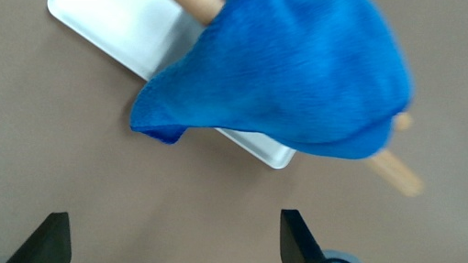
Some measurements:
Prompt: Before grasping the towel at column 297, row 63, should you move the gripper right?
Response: yes

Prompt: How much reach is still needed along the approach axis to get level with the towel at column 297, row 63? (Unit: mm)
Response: Moving straight along its axis, the tool tip reaches the level of the towel at column 297, row 63 after 7 millimeters.

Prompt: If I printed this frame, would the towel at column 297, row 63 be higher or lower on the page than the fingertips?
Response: In the frame, the towel at column 297, row 63 appears higher than the fingertips.

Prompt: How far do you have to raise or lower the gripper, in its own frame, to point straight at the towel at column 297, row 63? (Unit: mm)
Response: For the arm to point straight at the towel at column 297, row 63, its up/down shift in the end effector's frame is 71 millimeters up.

